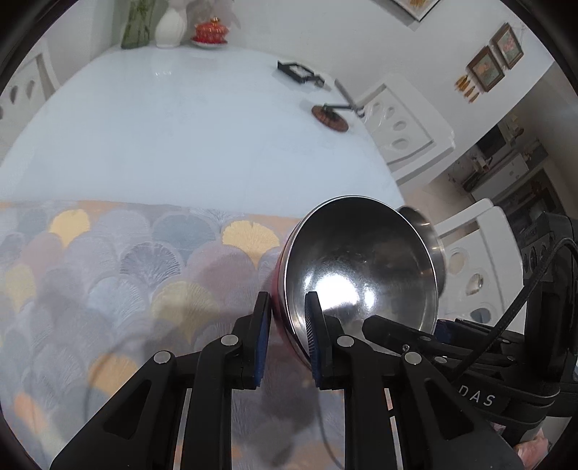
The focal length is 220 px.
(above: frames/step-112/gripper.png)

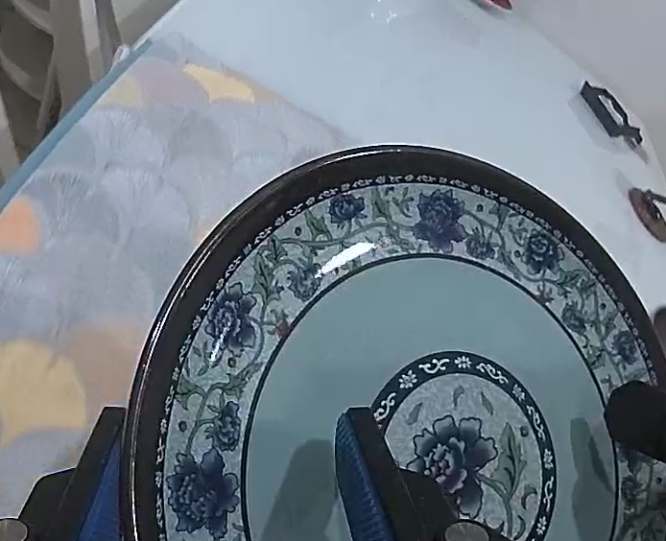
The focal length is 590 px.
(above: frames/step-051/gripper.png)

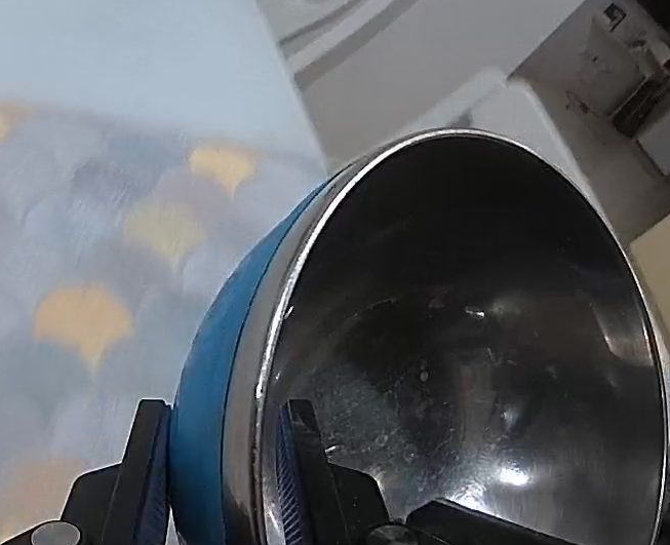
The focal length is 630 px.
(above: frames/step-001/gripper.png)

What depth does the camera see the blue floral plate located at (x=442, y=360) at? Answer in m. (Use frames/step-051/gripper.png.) 0.152 metres
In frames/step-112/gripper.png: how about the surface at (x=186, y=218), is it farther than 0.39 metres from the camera nope
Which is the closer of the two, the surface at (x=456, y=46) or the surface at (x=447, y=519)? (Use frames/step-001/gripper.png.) the surface at (x=447, y=519)
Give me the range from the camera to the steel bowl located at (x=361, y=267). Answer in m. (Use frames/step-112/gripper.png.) 0.168 metres
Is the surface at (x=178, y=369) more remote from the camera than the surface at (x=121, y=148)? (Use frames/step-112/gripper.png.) nope
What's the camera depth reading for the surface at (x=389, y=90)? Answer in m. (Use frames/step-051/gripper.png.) 0.540 metres
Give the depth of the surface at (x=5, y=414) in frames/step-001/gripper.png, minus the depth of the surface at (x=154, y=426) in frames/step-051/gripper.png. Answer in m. 0.172 metres
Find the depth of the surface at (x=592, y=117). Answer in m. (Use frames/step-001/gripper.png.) 4.554 metres
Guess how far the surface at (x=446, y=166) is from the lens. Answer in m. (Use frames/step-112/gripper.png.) 1.171 metres
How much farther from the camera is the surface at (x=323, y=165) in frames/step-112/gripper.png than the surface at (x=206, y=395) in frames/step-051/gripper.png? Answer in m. 0.217 metres
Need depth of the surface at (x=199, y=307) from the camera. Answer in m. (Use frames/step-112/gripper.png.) 0.167 metres
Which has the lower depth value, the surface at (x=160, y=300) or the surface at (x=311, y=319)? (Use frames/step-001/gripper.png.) the surface at (x=311, y=319)
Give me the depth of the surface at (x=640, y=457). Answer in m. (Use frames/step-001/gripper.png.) 0.150 metres
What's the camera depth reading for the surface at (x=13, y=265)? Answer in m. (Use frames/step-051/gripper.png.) 0.247 metres
